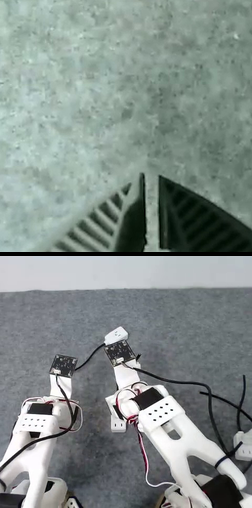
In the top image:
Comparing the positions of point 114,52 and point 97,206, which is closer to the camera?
point 97,206

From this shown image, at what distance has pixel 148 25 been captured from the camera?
0.13m

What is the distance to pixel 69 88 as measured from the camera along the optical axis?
133mm

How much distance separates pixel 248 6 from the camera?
124 millimetres

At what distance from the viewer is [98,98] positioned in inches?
5.21

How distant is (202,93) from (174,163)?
21 mm

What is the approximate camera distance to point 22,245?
0.14 meters

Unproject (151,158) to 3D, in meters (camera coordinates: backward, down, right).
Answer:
(-0.132, 0.009, 0.007)

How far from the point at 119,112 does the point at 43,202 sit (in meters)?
0.03

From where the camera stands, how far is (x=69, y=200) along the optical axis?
0.14 meters

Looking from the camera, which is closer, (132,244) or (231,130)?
(132,244)

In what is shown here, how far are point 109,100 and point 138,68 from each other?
0.01 metres

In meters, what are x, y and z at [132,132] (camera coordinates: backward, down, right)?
(-0.132, 0.002, 0.002)

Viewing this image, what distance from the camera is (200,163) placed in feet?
0.43

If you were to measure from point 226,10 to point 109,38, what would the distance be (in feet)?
0.11

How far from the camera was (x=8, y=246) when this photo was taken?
0.460 ft

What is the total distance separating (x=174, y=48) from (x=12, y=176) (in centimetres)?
5.8

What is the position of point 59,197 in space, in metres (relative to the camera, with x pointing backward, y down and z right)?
(-0.137, 0.020, -0.018)

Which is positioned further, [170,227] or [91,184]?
[91,184]

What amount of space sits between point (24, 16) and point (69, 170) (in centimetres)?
4.5

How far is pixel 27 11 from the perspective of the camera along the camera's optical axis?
134mm
